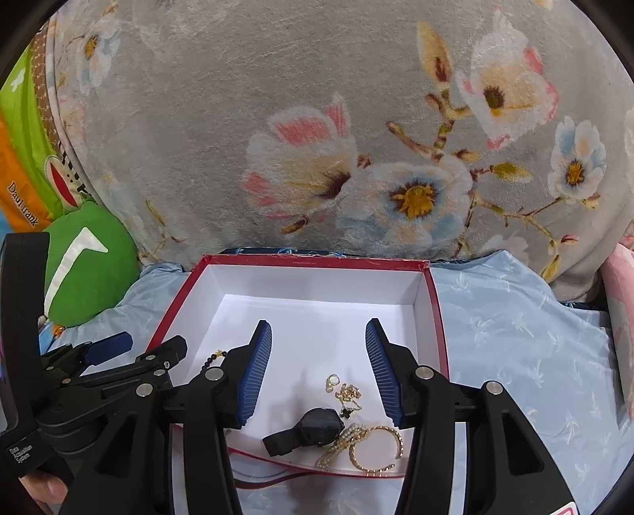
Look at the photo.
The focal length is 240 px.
What's the depth of the grey floral blanket at pixel (301, 119) in this frame in cm? Tell me briefly.
Roughly 26.6 cm from the viewpoint.
Ranking the point at (170, 145) and the black watch at pixel (315, 428) by distance from the camera, which comes out farther? Answer in a sentence.
The point at (170, 145) is the more distant one.
What is the depth separation between the point at (430, 323) and the point at (168, 267), the farther of the two in cm? Answer in a sentence.
Depth difference is 26.0 cm.
Give the depth of the point at (329, 212) relative to the camera. Measure in cm. Answer in a sentence.
It's roughly 38.2 cm from the lens.
How far back from the lens is the point at (387, 131) in cm? Answer in a sentence.
I'd estimate 27.0 cm.
Range to the point at (493, 135) in cm? Answer in a sentence.
It's 23.2 cm away.
